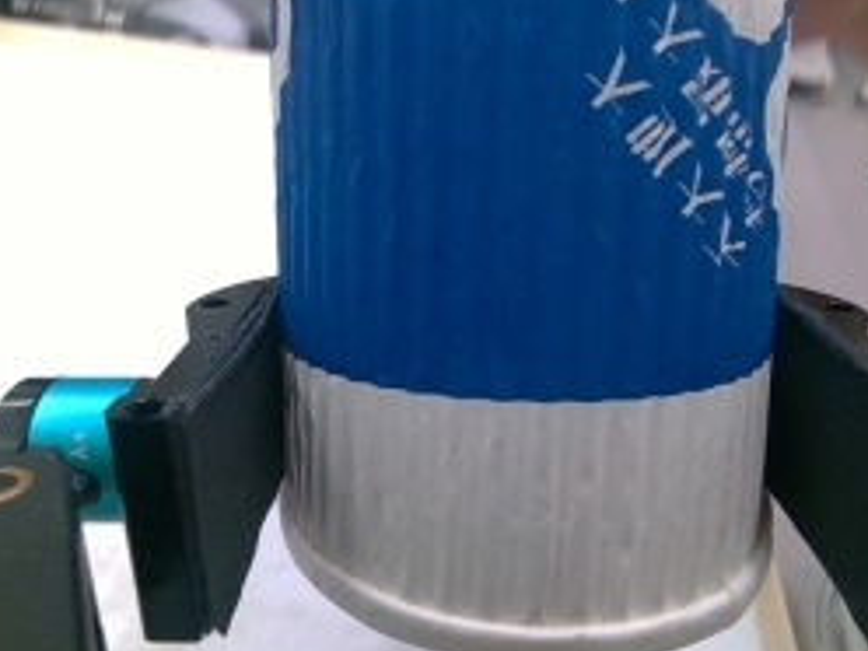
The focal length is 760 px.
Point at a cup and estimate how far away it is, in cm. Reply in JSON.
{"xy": [519, 222], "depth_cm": 7.1}
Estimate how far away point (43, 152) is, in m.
0.394
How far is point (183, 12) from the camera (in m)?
1.906
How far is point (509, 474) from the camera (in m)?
0.076
